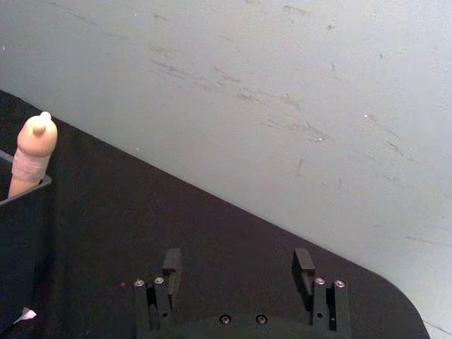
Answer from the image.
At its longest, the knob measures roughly 2in.
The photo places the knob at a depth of 6in.
